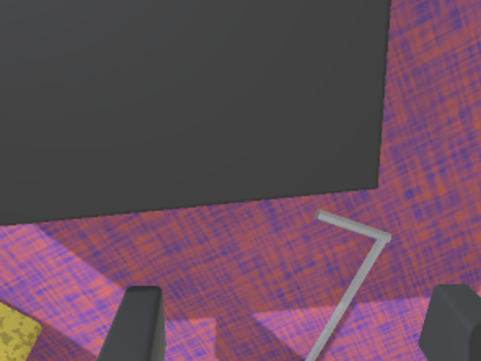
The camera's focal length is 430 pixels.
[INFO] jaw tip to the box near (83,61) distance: 8.2 centimetres
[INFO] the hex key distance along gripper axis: 1.9 centimetres
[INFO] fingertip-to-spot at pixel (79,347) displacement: Left 6.6 centimetres, down 2.7 centimetres and forward 1.9 centimetres
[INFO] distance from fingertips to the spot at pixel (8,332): 8.2 centimetres
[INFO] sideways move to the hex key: Right 2.1 centimetres
